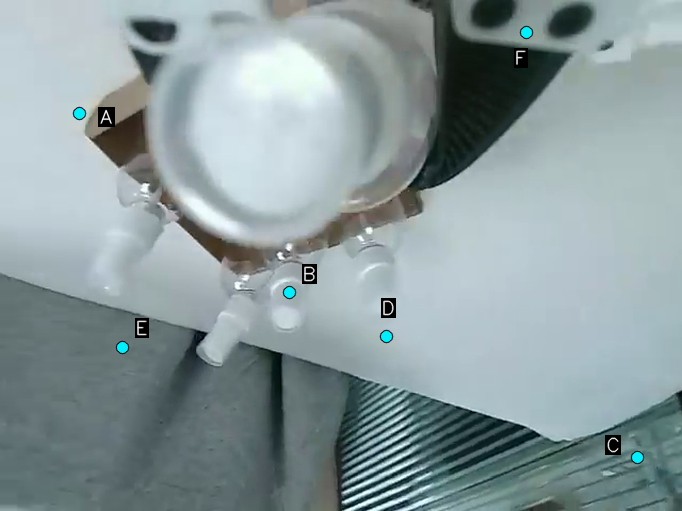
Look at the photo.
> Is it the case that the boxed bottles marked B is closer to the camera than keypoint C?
yep
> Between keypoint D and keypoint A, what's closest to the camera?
keypoint A
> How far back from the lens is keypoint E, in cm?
46.9
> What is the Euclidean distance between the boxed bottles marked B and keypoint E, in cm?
27.5
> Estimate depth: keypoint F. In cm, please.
7.2
